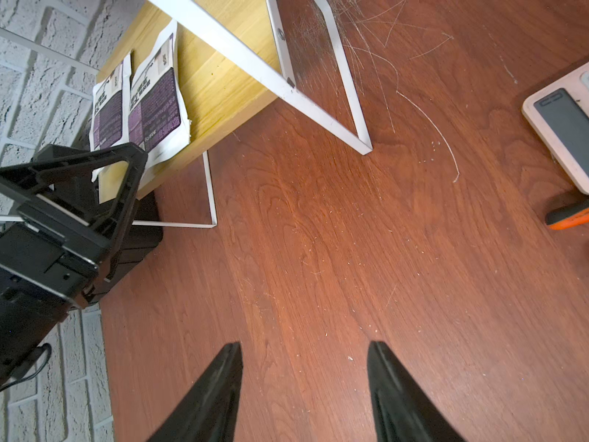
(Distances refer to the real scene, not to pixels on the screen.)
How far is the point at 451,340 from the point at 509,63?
247 millimetres

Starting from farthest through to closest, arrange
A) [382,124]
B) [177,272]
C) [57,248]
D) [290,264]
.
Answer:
1. [177,272]
2. [290,264]
3. [382,124]
4. [57,248]

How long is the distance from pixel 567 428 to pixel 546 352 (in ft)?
0.172

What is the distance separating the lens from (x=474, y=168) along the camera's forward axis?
0.228 m

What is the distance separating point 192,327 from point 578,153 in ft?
1.743

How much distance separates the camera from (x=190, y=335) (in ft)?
1.485

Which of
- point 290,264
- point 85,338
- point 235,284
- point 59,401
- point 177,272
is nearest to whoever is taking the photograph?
point 290,264

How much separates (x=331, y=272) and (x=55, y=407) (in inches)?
31.24

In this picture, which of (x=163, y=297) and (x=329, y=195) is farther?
(x=163, y=297)

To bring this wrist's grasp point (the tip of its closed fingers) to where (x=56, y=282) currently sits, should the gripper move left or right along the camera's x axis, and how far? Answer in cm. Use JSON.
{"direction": "left", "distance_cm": 14.5}

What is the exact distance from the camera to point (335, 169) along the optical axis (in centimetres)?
31.2

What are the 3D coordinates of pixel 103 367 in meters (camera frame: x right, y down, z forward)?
(-0.530, 0.380, 0.722)

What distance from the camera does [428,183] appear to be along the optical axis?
0.251 meters

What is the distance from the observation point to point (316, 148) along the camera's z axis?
1.082ft

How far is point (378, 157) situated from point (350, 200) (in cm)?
5.7

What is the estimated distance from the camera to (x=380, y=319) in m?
0.270

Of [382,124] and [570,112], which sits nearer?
[570,112]

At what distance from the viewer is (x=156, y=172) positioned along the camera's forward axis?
0.751 ft

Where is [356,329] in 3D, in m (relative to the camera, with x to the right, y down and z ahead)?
(0.072, 0.116, 0.285)

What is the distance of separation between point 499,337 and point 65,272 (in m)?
0.333

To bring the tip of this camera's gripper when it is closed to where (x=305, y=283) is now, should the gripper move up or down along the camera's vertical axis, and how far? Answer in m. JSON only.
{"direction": "down", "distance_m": 0.028}

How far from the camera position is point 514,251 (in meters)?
0.209

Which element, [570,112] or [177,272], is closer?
[570,112]

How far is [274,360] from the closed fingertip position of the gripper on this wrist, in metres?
0.285

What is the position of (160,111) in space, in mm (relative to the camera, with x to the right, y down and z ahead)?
(-118, -91, 223)

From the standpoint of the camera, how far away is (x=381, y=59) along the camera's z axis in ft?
0.937

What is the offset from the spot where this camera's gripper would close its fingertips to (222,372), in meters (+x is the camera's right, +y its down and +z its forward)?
(-0.028, -0.003, -0.014)
